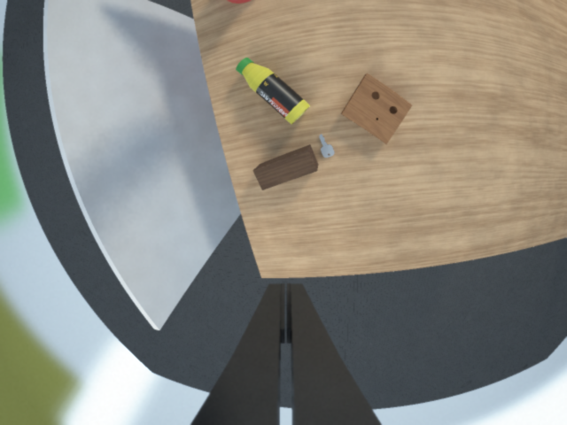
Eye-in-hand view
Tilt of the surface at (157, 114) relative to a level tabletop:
90 degrees
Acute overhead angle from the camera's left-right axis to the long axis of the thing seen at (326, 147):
65 degrees
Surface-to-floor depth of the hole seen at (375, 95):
7 mm
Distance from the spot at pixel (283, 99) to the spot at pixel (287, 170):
117 mm
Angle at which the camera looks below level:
61 degrees
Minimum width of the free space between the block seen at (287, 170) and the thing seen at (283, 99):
46 mm
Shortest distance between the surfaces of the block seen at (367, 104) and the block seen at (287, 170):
77 mm
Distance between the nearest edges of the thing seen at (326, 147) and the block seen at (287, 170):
14 mm
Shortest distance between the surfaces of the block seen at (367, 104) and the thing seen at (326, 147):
50 mm
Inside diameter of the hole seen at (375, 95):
14 mm
